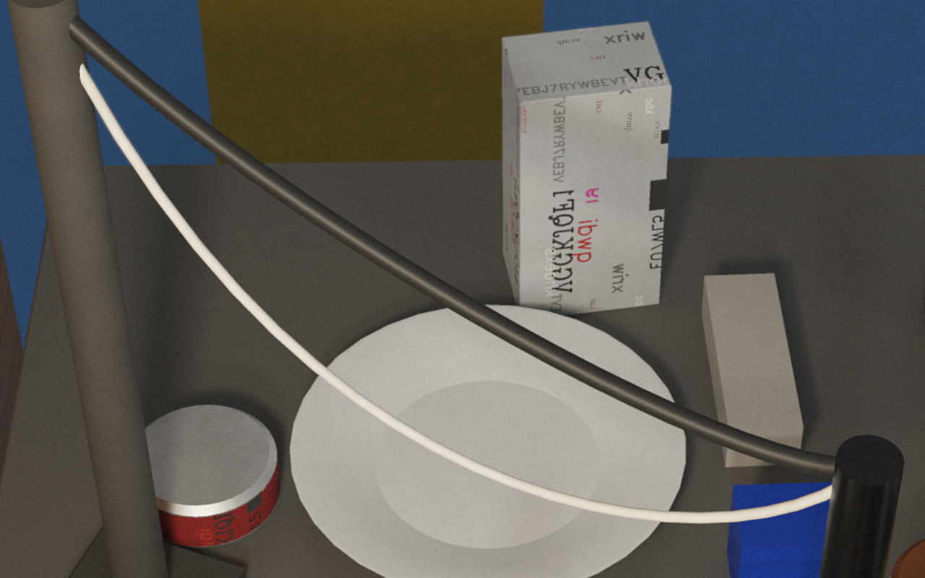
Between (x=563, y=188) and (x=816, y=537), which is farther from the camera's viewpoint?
(x=563, y=188)

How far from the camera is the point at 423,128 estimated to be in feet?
8.740

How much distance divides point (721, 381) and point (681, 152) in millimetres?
1652

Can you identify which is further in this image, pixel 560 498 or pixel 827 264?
pixel 827 264

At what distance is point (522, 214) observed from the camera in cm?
142.1

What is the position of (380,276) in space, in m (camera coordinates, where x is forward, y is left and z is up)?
(1.514, 0.052, 0.008)

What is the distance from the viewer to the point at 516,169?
1.414 m

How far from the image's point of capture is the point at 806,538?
128.1cm

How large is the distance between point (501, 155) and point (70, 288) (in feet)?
5.178

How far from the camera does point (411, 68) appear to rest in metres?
2.605

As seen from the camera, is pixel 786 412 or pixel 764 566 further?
pixel 786 412

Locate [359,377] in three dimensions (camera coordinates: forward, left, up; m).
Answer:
(1.430, 0.061, -0.053)

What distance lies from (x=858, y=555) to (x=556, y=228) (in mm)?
432

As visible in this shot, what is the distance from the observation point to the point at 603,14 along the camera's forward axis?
3.238 m

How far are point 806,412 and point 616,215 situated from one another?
0.533 feet

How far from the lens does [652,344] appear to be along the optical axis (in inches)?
57.76

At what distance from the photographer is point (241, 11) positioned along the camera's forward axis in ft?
8.371

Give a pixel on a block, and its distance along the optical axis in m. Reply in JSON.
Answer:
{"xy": [750, 361], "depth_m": 1.410}
